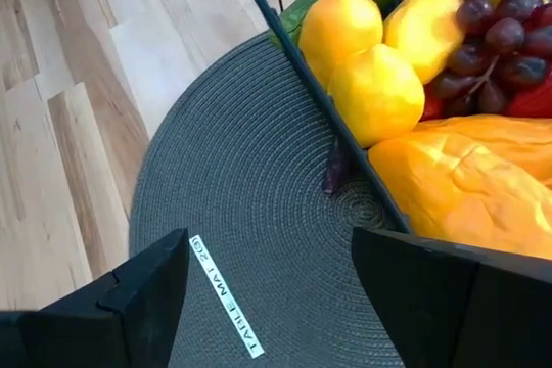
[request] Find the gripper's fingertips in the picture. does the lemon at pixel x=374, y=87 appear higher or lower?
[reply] Higher.
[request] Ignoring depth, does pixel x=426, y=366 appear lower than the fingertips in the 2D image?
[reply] Yes.
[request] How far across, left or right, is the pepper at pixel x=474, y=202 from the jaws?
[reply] Right: 9.1 centimetres.
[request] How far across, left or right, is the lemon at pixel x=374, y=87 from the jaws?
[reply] Right: 6.0 centimetres.
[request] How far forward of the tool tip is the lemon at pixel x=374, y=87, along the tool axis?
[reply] ~8.6 centimetres.
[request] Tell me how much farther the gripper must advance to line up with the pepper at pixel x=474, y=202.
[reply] ~3.6 centimetres.
